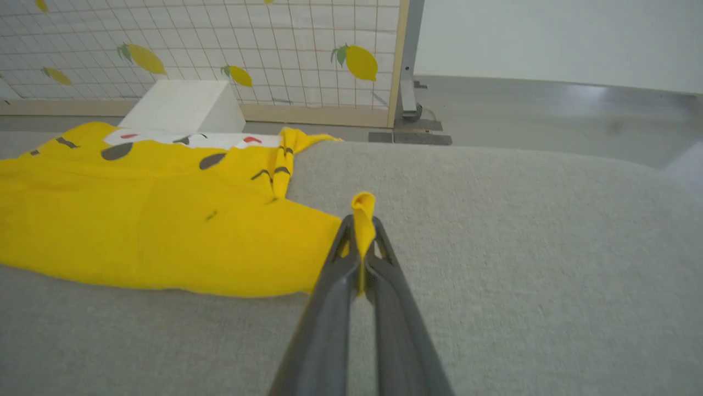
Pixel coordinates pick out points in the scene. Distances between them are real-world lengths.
Going straight from point (257, 301) to point (533, 273) covers 203 millimeters.
Measured from the camera, the closer of point (101, 180) and point (257, 301) is point (257, 301).
The distance from point (613, 199) to point (302, 257) is 294 millimeters.
Point (302, 257) is at a depth of 185 millimeters.
Of point (455, 133) and point (187, 157), the lower depth value goes to point (187, 157).
